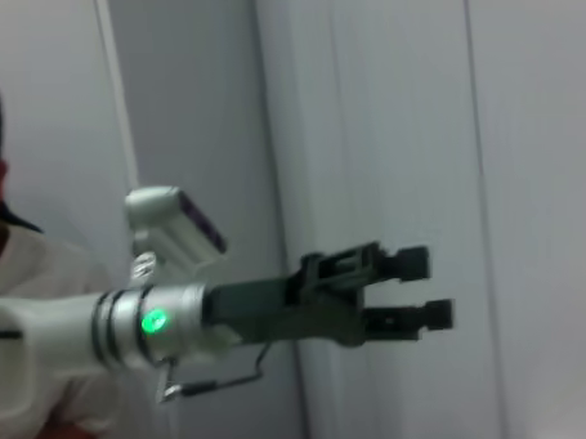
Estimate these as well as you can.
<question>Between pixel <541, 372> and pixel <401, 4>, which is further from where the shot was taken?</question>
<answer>pixel <401, 4></answer>
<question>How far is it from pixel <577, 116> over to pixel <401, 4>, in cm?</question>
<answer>~33.5 cm</answer>
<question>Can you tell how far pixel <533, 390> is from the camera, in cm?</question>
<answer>~87.4 cm</answer>
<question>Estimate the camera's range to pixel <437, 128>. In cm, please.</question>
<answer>~96.6 cm</answer>
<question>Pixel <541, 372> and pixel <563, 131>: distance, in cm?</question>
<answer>~26.8 cm</answer>
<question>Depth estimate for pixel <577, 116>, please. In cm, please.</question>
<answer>~74.7 cm</answer>
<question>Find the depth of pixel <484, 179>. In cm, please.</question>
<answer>~89.8 cm</answer>
